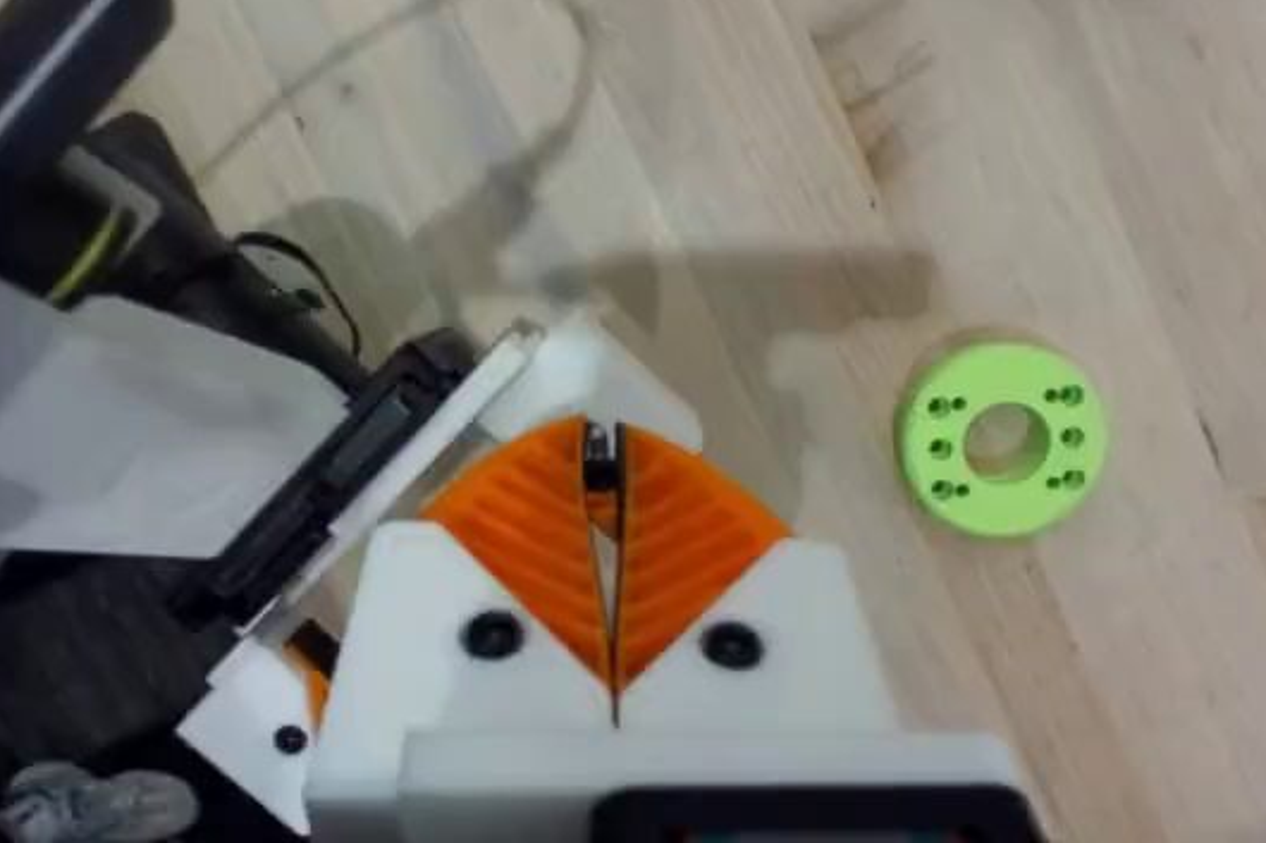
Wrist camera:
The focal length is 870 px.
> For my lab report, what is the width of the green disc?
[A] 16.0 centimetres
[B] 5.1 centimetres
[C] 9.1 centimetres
[C]
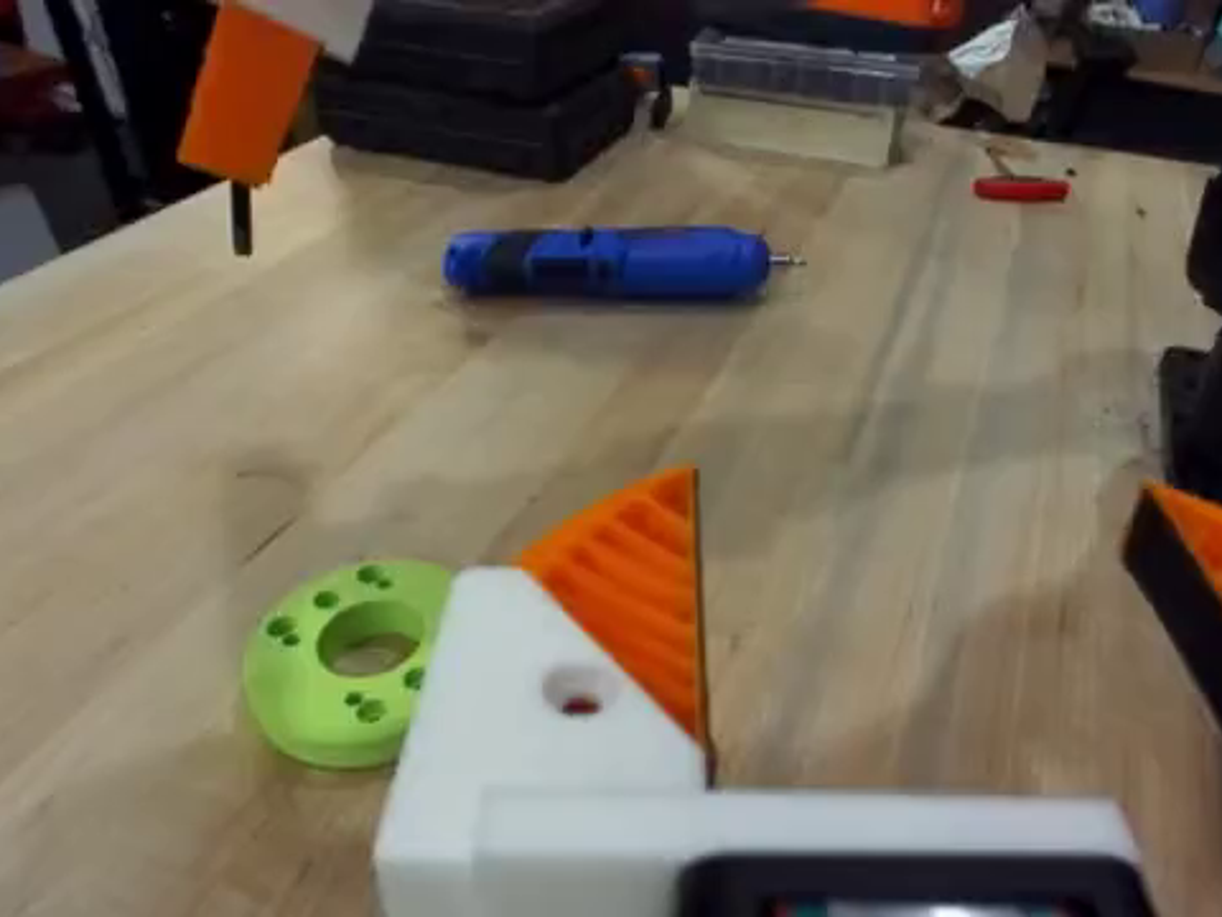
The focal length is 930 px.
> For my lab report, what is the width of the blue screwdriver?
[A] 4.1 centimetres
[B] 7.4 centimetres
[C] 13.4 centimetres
[A]
